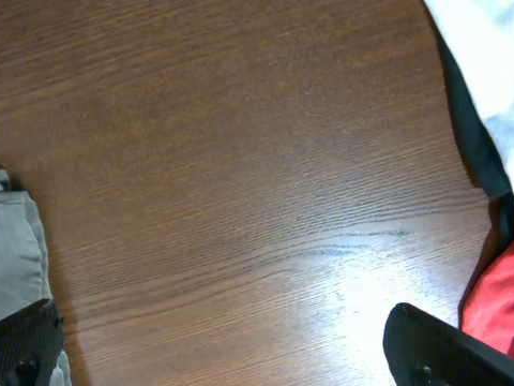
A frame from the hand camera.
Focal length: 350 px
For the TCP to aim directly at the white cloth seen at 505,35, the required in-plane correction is 18.2 cm right and 7.0 cm up.
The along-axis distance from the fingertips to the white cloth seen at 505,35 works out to 17.4 cm.
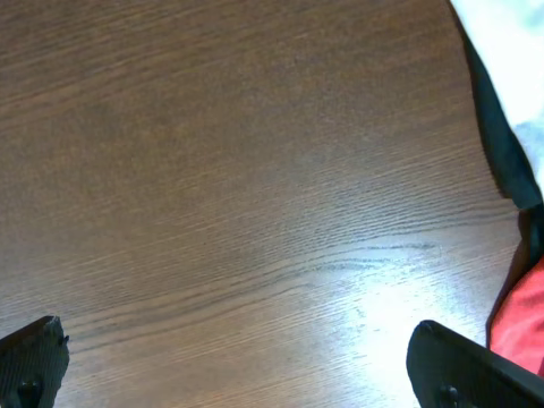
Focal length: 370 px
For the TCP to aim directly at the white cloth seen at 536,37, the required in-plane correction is 18.2 cm right and 7.0 cm up.
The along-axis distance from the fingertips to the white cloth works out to 17.4 cm.
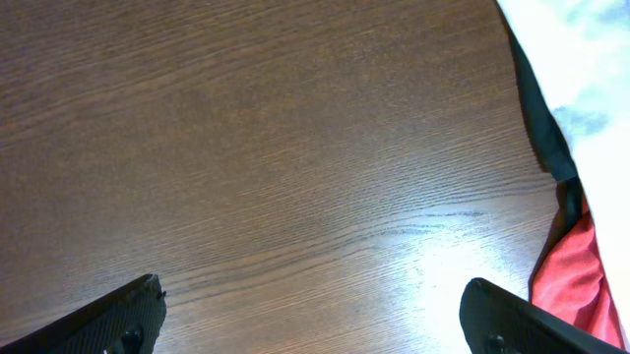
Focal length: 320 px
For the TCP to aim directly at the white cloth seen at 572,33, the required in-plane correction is 18.2 cm right and 7.0 cm up.
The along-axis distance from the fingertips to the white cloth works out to 17.4 cm.
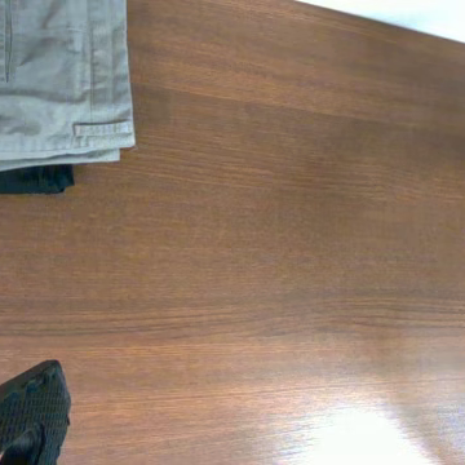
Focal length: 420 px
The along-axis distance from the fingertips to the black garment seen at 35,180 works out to 31.5 cm.
